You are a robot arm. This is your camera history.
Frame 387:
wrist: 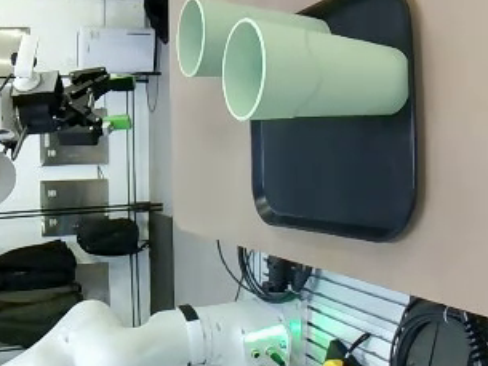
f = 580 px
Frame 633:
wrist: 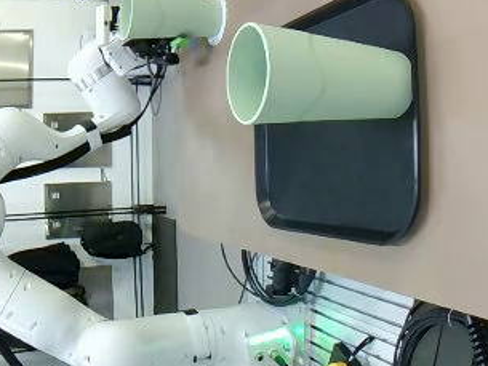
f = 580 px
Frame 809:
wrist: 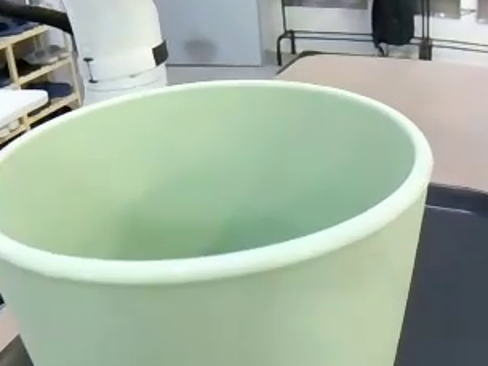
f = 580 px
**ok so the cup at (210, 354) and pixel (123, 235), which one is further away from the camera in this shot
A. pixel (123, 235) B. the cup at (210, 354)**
A

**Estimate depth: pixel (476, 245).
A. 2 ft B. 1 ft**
B

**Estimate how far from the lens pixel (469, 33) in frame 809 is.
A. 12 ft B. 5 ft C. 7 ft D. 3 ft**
A

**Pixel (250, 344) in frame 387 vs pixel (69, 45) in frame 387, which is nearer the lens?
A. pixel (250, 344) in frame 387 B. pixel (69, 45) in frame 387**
A

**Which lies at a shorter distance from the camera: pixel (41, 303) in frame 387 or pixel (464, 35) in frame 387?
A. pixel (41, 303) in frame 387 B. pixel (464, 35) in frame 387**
B

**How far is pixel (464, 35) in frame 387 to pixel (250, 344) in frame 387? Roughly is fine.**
2 ft

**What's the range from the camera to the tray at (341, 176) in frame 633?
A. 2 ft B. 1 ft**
A

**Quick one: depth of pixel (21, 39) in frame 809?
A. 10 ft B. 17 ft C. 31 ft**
A

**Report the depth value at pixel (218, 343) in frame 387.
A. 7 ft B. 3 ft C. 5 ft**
B

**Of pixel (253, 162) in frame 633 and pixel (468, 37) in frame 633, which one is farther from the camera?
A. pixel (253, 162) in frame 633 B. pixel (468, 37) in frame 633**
A

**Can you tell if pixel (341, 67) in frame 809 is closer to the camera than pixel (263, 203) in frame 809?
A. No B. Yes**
A

